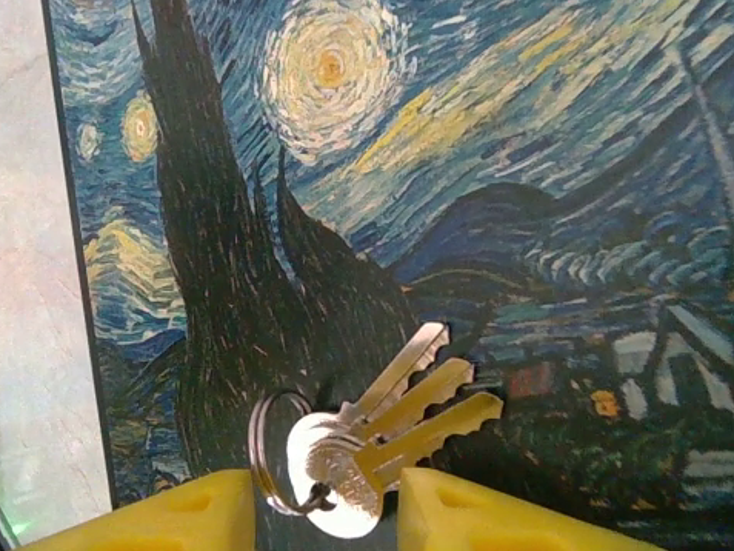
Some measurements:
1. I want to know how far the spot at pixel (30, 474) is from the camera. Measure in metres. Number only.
0.333
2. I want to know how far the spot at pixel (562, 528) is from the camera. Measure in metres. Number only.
0.072
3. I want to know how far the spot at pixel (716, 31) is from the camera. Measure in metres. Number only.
0.076
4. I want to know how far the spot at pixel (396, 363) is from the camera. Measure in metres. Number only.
0.100
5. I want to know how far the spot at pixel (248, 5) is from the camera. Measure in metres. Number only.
0.118
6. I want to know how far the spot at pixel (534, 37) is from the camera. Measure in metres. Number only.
0.088
